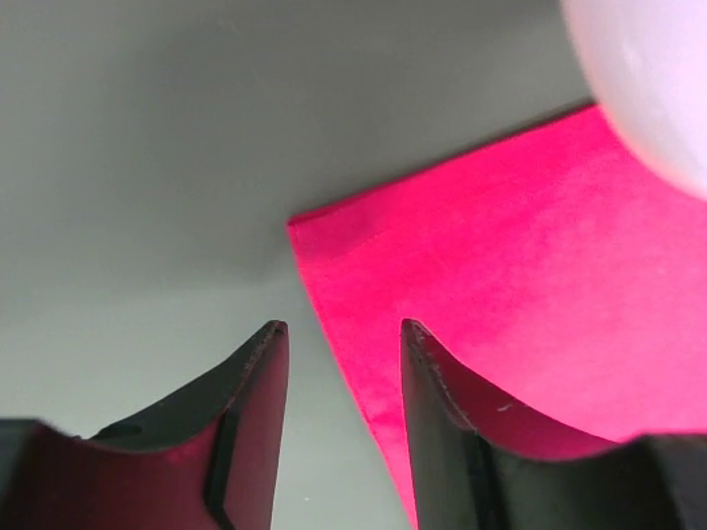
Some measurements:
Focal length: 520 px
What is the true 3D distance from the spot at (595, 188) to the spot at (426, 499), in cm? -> 12.4 centimetres
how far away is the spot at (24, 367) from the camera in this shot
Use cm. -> 15.7 centimetres
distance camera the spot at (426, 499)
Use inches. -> 4.0 inches
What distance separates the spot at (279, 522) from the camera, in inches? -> 8.6 inches
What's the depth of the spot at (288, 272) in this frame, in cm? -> 16.5 centimetres
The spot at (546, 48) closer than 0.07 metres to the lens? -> no
